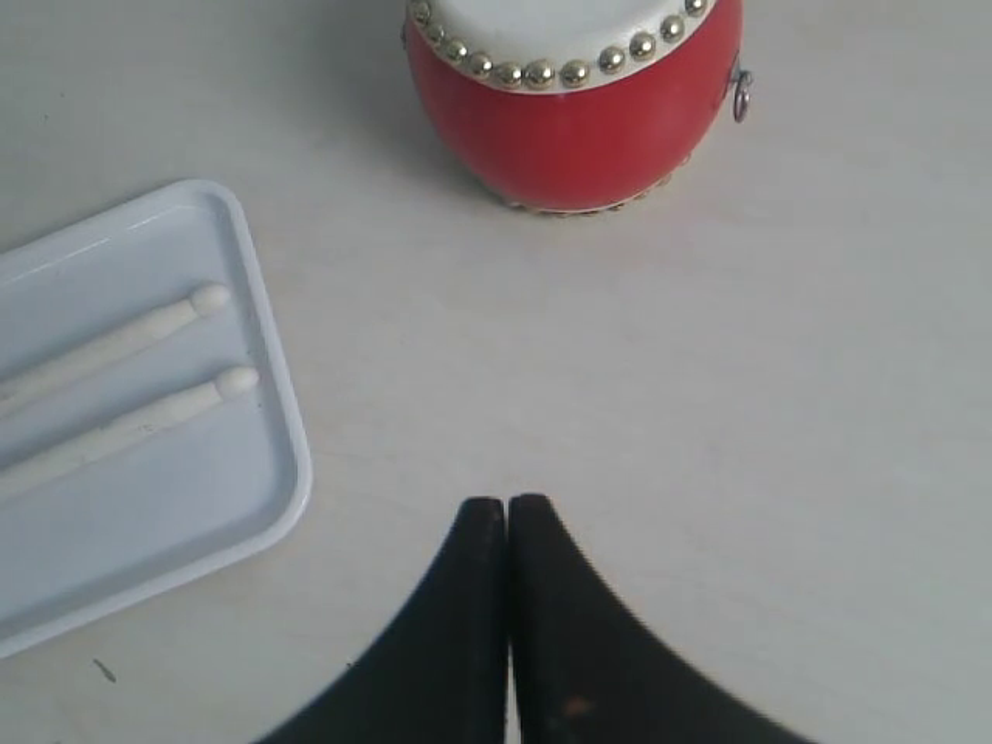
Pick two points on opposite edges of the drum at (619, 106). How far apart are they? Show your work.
Actual size ≈ 13.5 cm
Edge pixels: (423, 106), (747, 106)
Apparent size = 747 - 423 = 324 px
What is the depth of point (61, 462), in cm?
35.5
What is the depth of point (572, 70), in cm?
26.6
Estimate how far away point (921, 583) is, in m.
0.281
